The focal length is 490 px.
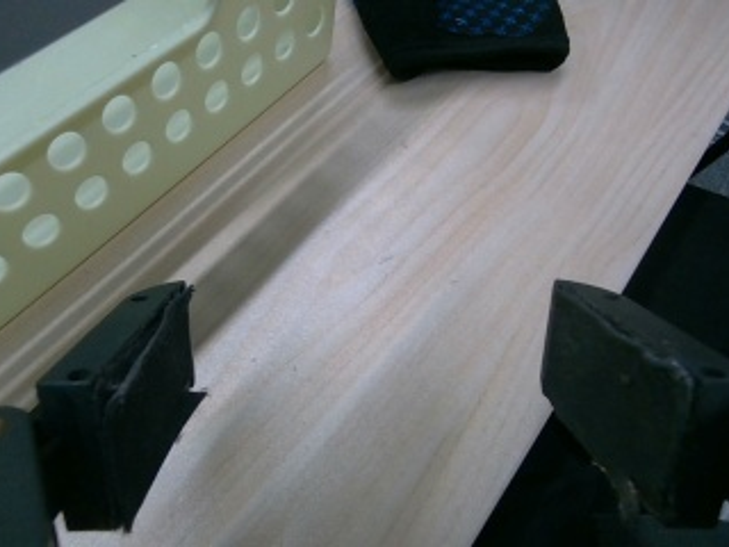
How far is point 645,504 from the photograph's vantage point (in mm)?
70

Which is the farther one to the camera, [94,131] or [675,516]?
[94,131]

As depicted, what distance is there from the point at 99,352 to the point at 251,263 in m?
0.072

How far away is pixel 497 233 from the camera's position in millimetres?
154

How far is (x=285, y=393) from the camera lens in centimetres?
12.2

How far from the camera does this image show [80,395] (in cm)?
6.1

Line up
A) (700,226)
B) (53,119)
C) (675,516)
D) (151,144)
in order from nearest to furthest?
1. (675,516)
2. (53,119)
3. (151,144)
4. (700,226)

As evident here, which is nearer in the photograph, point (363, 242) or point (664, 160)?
point (363, 242)

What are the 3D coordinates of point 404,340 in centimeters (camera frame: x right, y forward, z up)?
(1.0, 13.3, -1.8)

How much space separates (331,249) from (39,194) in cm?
7.5

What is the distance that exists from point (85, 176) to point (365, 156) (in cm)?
8.5

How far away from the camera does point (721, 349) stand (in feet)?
0.815

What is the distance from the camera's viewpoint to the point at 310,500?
0.363ft

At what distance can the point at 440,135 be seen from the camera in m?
0.172

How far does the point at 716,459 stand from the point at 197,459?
98 millimetres

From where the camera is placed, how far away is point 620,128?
0.598 feet

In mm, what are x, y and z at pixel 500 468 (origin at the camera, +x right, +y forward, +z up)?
(32, 119, -46)
